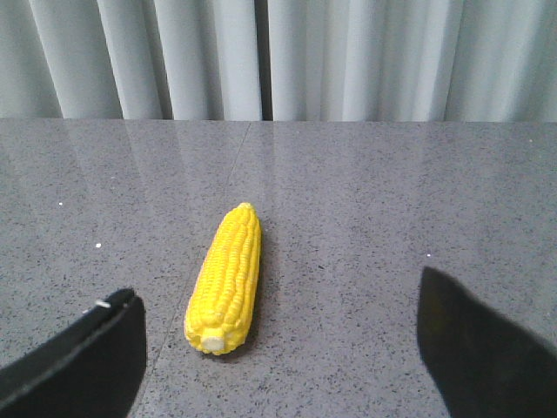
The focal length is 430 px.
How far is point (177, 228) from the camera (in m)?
0.466
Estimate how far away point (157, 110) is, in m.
0.762
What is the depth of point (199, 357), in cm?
32.7
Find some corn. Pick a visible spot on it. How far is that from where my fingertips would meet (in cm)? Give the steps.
Where the fingertips would meet: pixel (286, 316), depth ≈ 11.7 cm
Corn: pixel (219, 313), depth ≈ 30.3 cm
Forward = object depth − fingertip depth = 30.3 − 11.7 = 18.6 cm
Right of the fingertips ≈ -4.2 cm
Down from the fingertips ≈ 4.9 cm
Total distance = √(forward² + right² + down²) = √(18.6² + (-4.2)² + 4.9²) = 19.7 cm
